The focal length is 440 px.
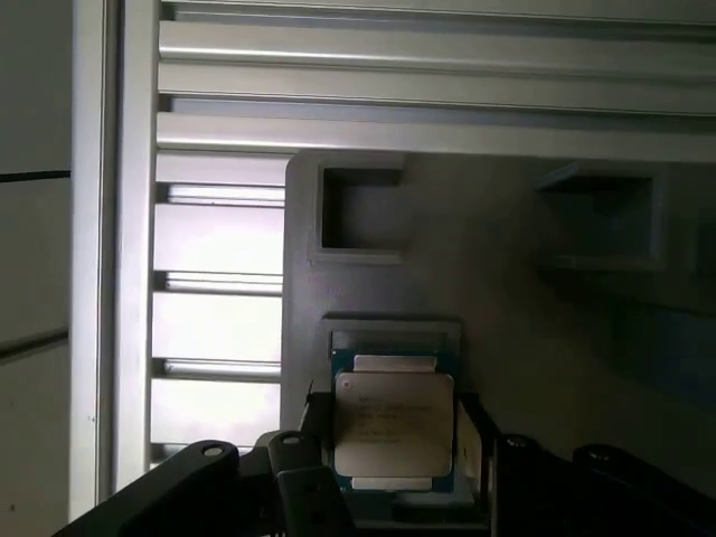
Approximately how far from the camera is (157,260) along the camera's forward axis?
198 millimetres

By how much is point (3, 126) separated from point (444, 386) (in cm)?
125.1

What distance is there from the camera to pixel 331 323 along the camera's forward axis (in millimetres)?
183

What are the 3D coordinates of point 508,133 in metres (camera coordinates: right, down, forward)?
(0.066, -0.062, 0.195)

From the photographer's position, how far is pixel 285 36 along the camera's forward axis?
19.4cm

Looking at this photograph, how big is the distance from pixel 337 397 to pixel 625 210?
0.13m

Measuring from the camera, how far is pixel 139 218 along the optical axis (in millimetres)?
197

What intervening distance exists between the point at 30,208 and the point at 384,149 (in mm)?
1116

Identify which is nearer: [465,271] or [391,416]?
[391,416]

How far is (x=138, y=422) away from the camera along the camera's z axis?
0.20m

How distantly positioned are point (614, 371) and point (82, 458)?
0.24 m

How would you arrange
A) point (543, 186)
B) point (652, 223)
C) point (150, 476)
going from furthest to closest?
point (543, 186), point (652, 223), point (150, 476)

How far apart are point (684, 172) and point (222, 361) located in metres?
0.22

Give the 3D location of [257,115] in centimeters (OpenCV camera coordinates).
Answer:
(-4.5, -7.0, 19.6)

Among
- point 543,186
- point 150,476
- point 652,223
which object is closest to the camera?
point 150,476

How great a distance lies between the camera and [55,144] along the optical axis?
1.00 metres

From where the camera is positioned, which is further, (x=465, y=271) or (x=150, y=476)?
(x=465, y=271)

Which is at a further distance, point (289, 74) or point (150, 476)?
point (289, 74)

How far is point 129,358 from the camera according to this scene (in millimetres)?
200

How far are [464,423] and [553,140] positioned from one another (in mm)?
131

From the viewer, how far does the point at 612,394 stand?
0.640ft

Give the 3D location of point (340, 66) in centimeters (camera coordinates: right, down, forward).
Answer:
(-0.8, -9.2, 19.6)

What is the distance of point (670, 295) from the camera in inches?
7.63
